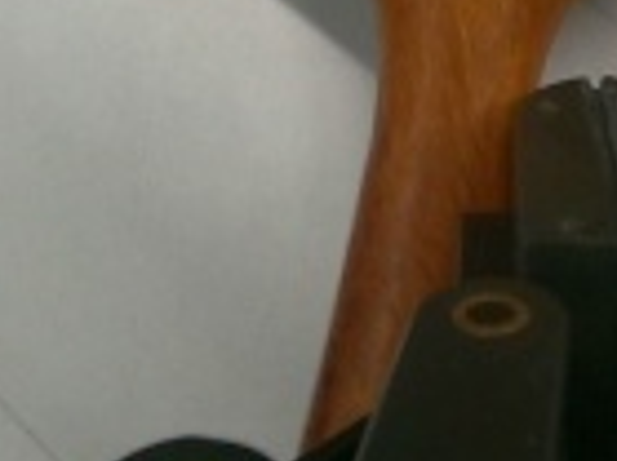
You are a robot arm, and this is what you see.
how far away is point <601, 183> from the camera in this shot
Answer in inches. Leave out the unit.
3.1
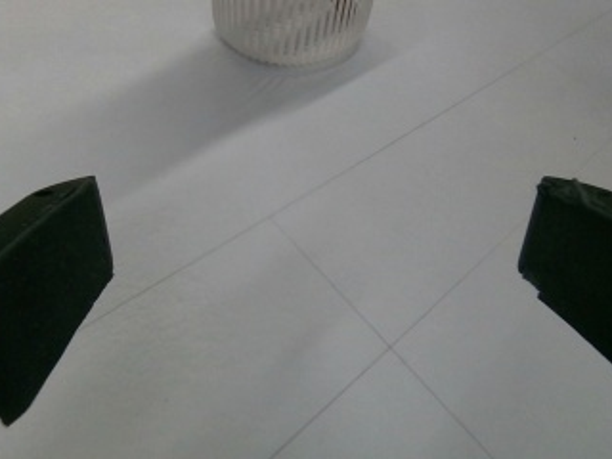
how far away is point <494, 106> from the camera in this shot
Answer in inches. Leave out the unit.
12.6
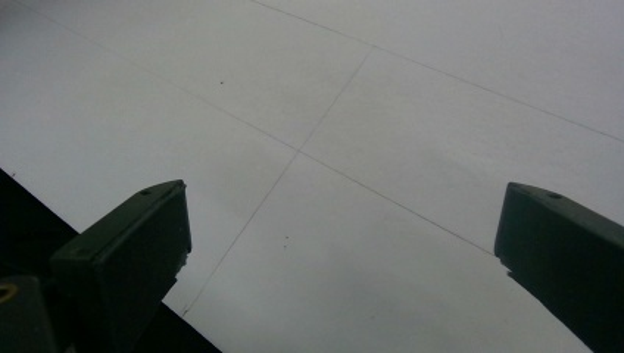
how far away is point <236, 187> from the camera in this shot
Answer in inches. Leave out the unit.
7.4
